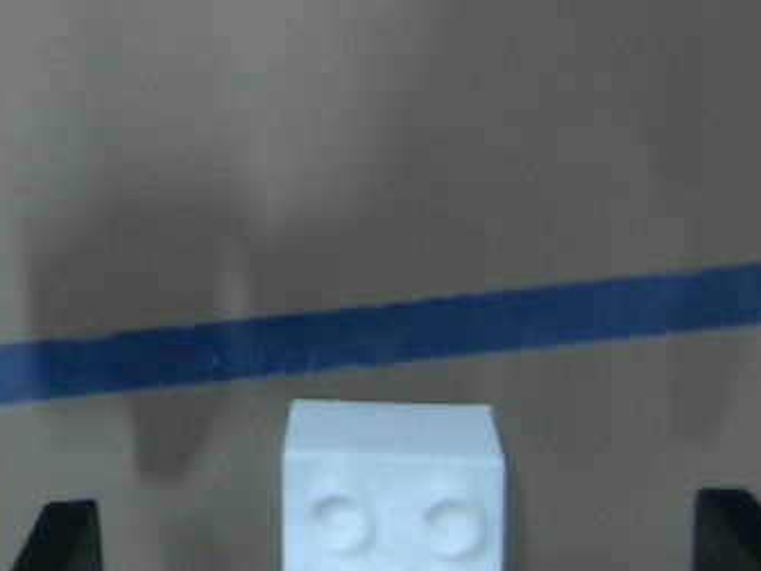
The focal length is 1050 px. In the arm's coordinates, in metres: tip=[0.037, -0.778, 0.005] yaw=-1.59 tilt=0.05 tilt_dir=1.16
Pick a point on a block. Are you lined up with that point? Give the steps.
Block: pixel (395, 565)
Going straight down, the gripper lands at: (391, 526)
Offset right in the picture ≈ 0.000 m
Offset up in the picture ≈ -0.002 m
Picture right, in the arm's axes = (cos(yaw), sin(yaw)) = (cos(-1.59), sin(-1.59)) = (-0.019, -1.000)
Picture up, in the arm's axes = (-sin(yaw), cos(yaw)) = (1.000, -0.019)
Move = offset right × picture right + offset up × picture up = 0.000 × (-0.019, -1.000) + (-0.002) × (1.000, -0.019) = (-0.002, 0.000) m
Target = tip + move = (0.037, -0.778) + (-0.002, 0.000) = (0.035, -0.778) m
Length of the move = √((-0.002)² + 0.000²) = 0.002 m
Lined up (within 0.02 m)? 0.002 < 0.02, so yes
